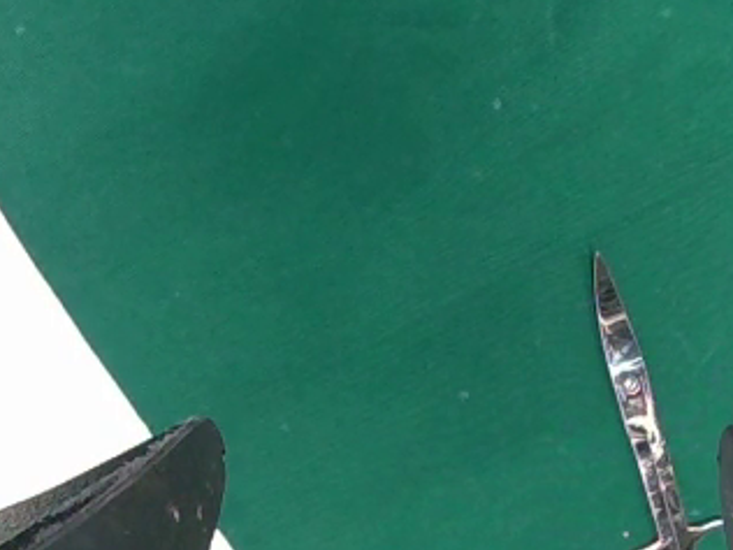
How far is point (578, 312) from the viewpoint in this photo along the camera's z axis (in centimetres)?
26.7

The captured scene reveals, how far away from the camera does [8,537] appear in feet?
0.324

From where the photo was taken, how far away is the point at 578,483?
0.283 meters

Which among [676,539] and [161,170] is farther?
[676,539]

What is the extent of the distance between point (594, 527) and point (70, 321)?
171 mm

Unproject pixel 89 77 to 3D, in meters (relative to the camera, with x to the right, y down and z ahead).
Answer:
(-0.068, -0.049, 0.245)

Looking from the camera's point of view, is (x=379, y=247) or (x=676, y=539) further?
(x=676, y=539)

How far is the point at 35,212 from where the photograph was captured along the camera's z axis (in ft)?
0.830

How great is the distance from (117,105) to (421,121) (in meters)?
0.078

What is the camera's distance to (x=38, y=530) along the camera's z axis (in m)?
0.101

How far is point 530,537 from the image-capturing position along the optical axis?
0.287 meters

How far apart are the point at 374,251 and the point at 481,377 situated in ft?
0.164

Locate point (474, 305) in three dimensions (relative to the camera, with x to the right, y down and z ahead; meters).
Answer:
(0.032, 0.009, 0.265)

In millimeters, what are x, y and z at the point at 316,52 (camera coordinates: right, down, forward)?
(-12, -57, 245)

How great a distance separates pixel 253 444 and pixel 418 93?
112mm

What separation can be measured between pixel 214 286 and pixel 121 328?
28mm

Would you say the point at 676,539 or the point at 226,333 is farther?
the point at 676,539

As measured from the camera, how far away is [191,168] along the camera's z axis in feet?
0.826

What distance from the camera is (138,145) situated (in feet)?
0.819

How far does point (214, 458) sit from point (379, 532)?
14.5cm

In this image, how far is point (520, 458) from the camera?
27.9 cm
